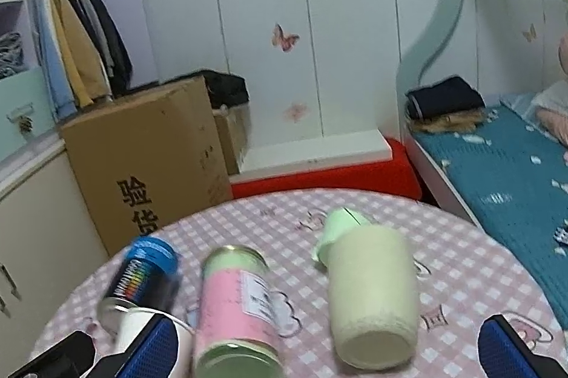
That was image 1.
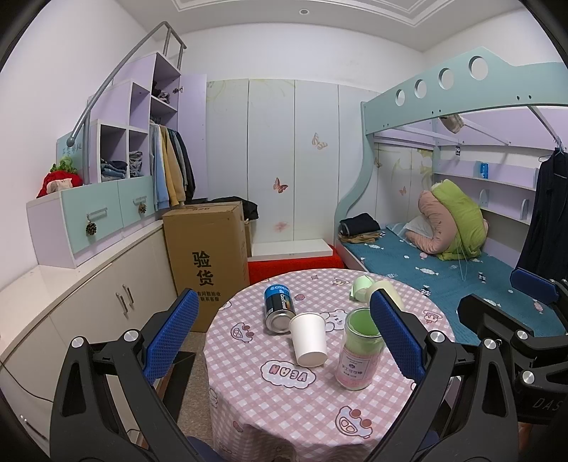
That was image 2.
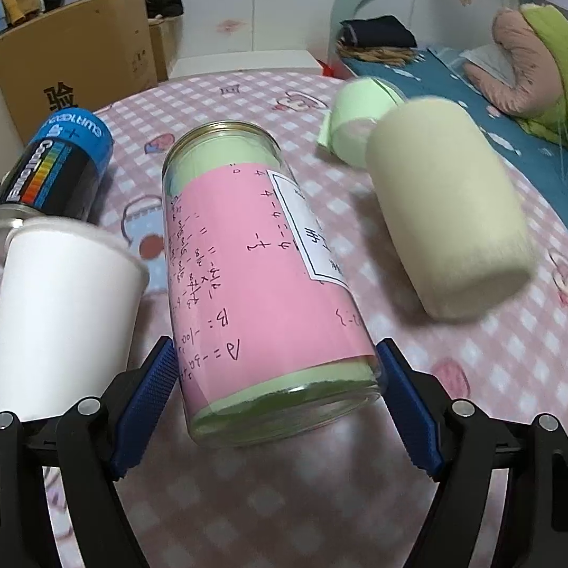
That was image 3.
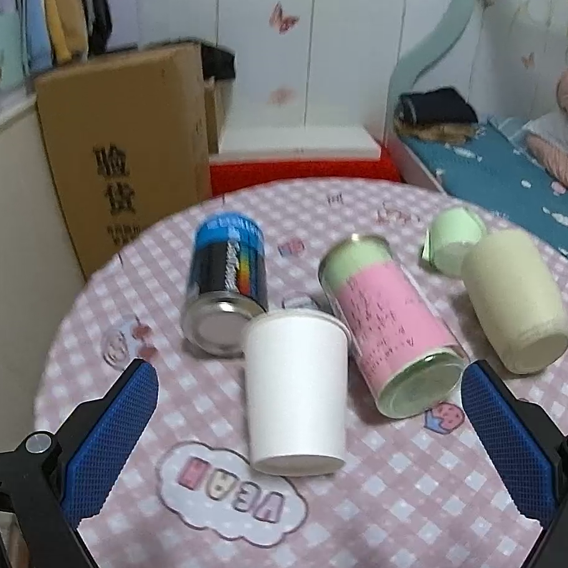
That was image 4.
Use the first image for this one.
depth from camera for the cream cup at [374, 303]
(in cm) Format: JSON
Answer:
{"answer_cm": 25.6}
